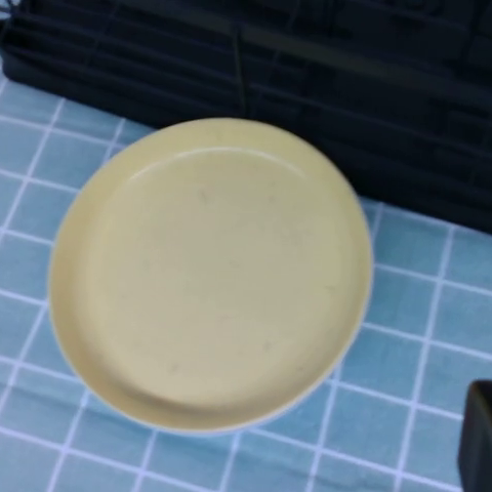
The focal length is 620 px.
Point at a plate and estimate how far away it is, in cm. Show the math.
Position in the image: (210, 279)
Opposite edges: (85, 381), (335, 169)
Span in the image = √((335 - 85)² + (381 - 169)²) = 328 px
Actual span ≈ 20.1 cm
Distance = focal length · actual span / span in the image = 620 · 20.1 / 328 = 38.0 cm
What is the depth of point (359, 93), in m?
0.452
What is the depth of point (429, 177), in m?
0.423
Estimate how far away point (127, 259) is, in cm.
40.5
